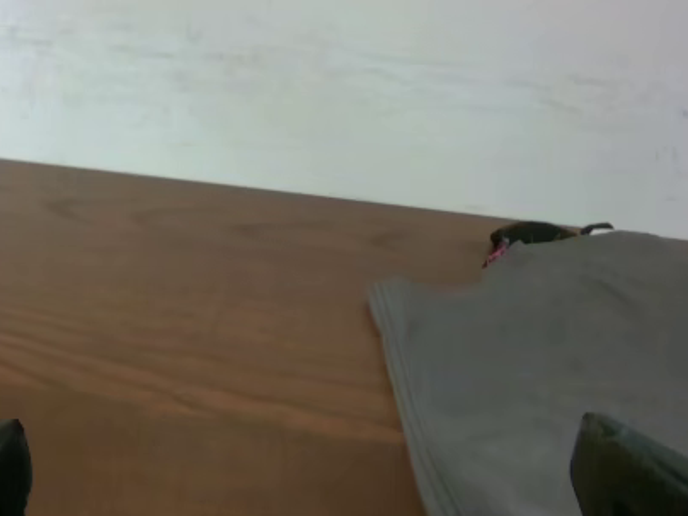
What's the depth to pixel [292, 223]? 54.9 centimeters
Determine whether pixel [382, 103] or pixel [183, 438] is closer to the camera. Pixel [183, 438]
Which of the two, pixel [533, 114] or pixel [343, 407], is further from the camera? Pixel [533, 114]
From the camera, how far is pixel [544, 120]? 54.3 centimeters
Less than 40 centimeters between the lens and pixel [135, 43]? No
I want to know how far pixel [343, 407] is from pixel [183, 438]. 9.8 centimeters
